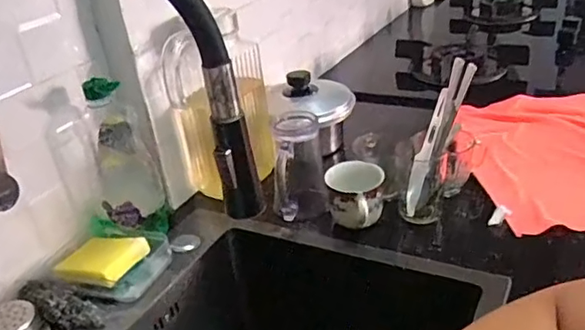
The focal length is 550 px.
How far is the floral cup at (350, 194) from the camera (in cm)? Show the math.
Edges: (354, 160), (354, 229)
Real span ~ 8.7 cm
Apparent span = 229 - 160 = 69 px
Depth = focal length * real span / apparent span = 550 * 8.7 / 69 = 69.3 cm
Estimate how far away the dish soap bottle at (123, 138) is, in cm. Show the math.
Edges: (102, 77), (142, 216)
Real span ~ 18.1 cm
Apparent span = sqrt((142 - 102)**2 + (216 - 77)**2) = 145 px
Depth = focal length * real span / apparent span = 550 * 18.1 / 145 = 68.7 cm
